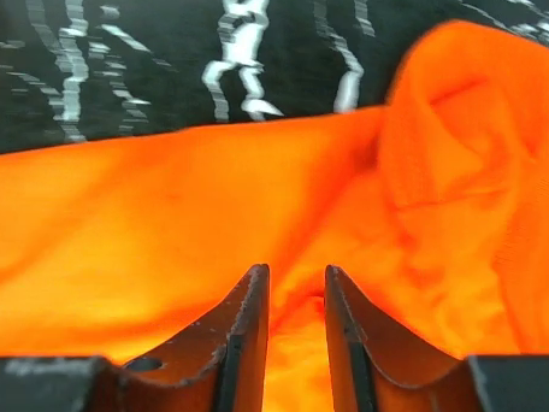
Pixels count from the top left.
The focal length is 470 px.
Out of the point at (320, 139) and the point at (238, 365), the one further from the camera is the point at (320, 139).
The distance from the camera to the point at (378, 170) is 19 cm.
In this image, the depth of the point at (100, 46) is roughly 20 cm.
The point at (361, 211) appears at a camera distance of 20 cm.
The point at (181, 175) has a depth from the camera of 20 cm.
